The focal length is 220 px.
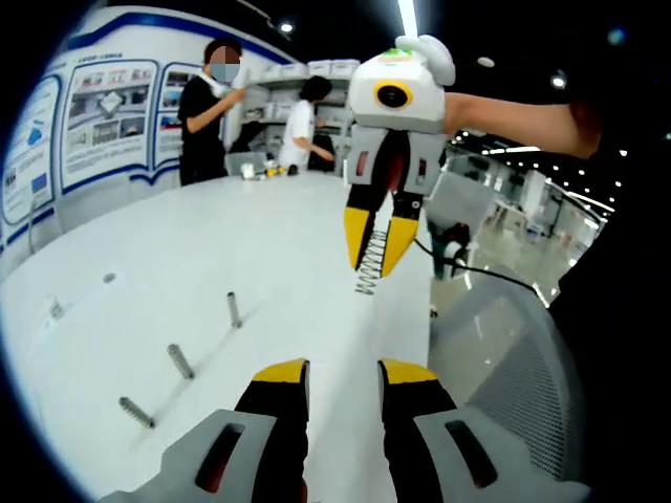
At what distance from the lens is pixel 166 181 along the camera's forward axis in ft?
5.45

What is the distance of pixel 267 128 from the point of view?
237.7 centimetres

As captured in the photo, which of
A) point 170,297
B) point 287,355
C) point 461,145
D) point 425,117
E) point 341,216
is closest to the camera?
point 425,117

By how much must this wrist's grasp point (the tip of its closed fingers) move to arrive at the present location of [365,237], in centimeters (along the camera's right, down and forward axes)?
(1.6, -7.3, 5.1)

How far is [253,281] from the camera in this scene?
1.259ft

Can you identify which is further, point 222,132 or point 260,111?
point 260,111

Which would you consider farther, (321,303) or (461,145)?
(461,145)

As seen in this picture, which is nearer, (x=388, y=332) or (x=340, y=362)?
(x=340, y=362)

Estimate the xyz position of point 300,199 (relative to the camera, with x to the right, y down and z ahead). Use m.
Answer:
(-0.167, -0.242, 0.915)

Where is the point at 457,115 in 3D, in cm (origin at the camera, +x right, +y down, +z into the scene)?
(13.7, -16.3, 19.3)

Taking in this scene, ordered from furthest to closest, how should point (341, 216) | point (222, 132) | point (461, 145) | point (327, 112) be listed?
point (461, 145) > point (327, 112) > point (222, 132) > point (341, 216)

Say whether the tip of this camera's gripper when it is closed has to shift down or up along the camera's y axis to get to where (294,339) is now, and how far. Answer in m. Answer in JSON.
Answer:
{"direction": "down", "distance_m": 0.055}

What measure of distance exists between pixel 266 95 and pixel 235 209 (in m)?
2.74

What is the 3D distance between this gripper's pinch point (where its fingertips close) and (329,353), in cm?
17.7

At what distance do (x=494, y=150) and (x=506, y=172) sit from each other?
0.73 meters

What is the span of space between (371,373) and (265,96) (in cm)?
334.1

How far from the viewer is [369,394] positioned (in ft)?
0.75

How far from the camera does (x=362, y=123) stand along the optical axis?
165 millimetres

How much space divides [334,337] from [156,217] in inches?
27.62

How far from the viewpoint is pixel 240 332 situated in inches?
10.88

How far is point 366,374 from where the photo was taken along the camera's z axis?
254 mm

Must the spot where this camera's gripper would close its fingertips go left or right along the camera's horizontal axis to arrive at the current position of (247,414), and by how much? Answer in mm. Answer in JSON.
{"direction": "left", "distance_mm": 35}

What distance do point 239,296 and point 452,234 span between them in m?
1.05

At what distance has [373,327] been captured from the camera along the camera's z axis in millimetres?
332

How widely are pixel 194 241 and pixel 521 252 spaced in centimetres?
525.4

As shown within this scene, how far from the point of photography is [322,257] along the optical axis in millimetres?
505

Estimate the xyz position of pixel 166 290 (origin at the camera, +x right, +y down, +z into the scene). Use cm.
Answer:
(-30.8, 6.1, 30.4)
